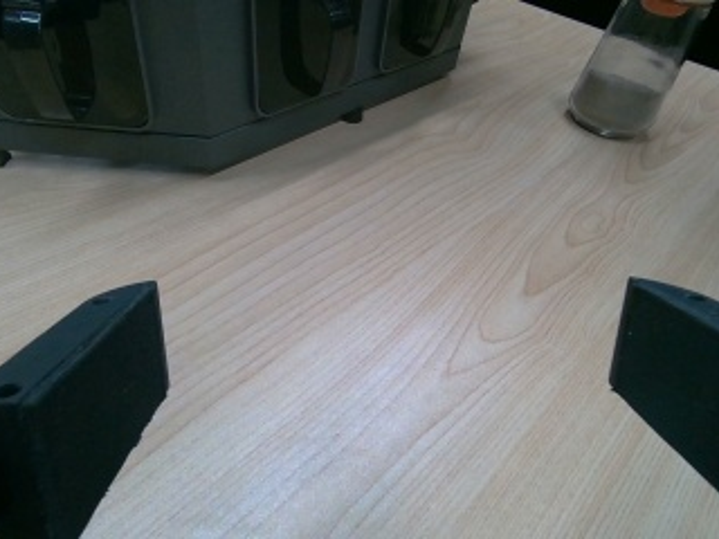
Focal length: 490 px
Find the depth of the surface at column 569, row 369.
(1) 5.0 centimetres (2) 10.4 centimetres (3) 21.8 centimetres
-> 3
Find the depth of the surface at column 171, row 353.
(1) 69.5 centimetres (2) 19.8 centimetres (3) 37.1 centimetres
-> 2
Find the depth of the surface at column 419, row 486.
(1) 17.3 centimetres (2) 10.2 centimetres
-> 1
